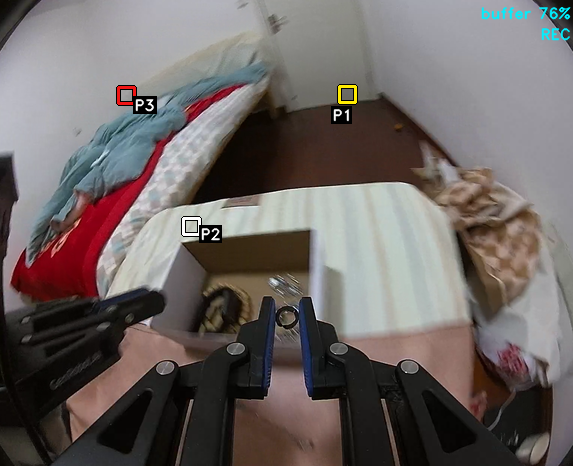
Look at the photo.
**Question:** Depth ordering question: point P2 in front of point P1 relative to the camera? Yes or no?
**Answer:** Yes

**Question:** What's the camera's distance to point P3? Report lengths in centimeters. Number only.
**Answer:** 180.3

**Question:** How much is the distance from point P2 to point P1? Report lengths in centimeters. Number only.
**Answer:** 220.8

